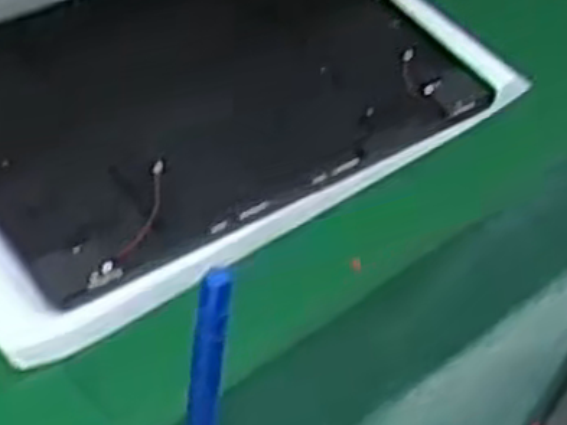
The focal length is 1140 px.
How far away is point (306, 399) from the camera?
40.6cm

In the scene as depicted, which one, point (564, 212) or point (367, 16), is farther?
point (367, 16)

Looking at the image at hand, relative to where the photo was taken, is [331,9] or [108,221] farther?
[331,9]

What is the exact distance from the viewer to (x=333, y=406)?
0.407m

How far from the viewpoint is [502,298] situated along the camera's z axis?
448mm

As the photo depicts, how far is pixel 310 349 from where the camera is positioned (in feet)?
1.375

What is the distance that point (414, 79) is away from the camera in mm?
528

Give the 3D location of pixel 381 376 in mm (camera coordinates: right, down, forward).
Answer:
(35, 59, 418)

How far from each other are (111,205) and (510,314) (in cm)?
16.2

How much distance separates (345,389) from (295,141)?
12.8cm

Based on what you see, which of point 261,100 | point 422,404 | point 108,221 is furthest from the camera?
point 261,100

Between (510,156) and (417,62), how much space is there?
0.061 meters

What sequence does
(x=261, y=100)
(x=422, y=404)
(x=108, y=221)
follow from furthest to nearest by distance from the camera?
(x=261, y=100) > (x=108, y=221) > (x=422, y=404)

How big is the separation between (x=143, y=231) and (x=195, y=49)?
113mm

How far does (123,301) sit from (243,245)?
0.053 meters

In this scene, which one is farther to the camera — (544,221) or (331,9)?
(331,9)

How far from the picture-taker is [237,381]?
1.333ft

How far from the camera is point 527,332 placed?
0.437 metres

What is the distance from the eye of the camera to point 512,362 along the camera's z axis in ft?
1.395

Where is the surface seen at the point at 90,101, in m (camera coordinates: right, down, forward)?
(-0.084, -0.049, 0.495)

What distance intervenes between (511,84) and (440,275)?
0.436 ft

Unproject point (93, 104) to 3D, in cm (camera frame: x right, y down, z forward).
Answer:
(-8.3, -4.7, 49.5)

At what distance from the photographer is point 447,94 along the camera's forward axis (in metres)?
0.528
